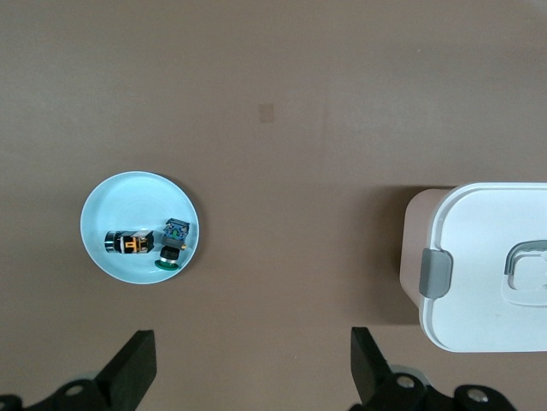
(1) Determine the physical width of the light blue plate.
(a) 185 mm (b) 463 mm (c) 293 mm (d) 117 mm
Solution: a
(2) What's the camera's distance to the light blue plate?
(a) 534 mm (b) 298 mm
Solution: a
